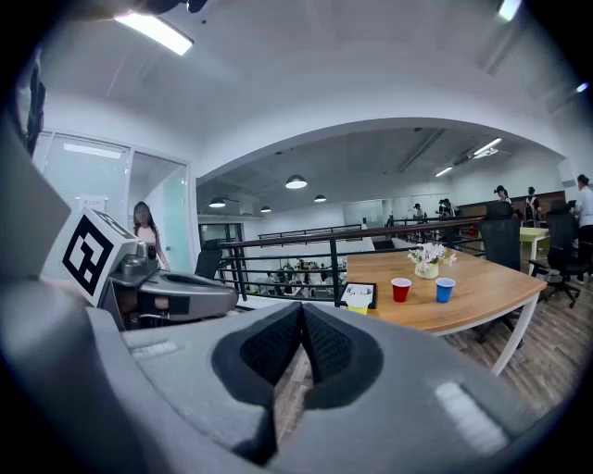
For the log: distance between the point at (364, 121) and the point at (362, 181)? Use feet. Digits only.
16.4
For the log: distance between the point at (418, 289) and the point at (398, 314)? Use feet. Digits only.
0.7
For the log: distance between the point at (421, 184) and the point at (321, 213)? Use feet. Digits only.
15.7
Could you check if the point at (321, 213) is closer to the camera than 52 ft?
Yes.
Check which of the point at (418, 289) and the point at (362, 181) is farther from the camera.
point at (362, 181)
